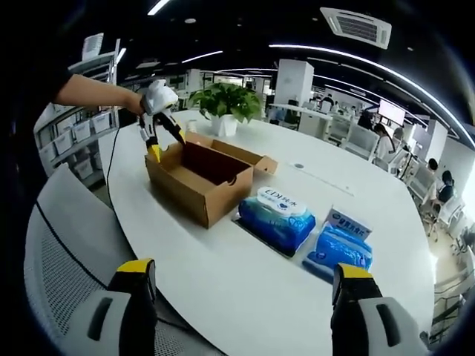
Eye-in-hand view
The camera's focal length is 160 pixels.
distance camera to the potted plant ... 68 centimeters.
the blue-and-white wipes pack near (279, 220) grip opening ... 10 centimeters.
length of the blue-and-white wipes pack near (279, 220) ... 14 centimeters.
